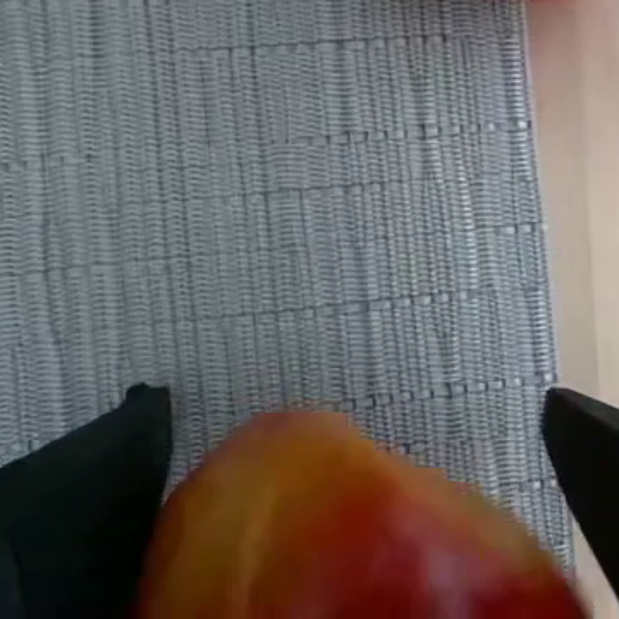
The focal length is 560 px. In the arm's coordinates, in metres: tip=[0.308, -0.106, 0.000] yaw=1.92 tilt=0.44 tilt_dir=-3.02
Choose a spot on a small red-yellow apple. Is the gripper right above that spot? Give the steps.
Small red-yellow apple: at (336, 518)
Spot straight below the gripper: (361, 405)
Gap right in the image ~ -0.011 m
Gap up in the image ~ -0.012 m
Image right, in the arm's axes = (cos(yaw), sin(yaw)) = (cos(1.92), sin(1.92)) = (-0.342, 0.940)
Image up, in the arm's axes = (-sin(yaw), cos(yaw)) = (-0.940, -0.342)
Move = gap right * image right + gap up * image up = -0.011 * (-0.342, 0.940) + (-0.012) * (-0.940, -0.342) = (0.015, -0.006) m
Goal = tip + move = (0.308, -0.106) + (0.015, -0.006) = (0.323, -0.112) m
Distance to move = sqrt(0.015**2 + (-0.006)**2) = 0.016 m
Lined up (within 0.02 m)? 0.016 < 0.02, so yes
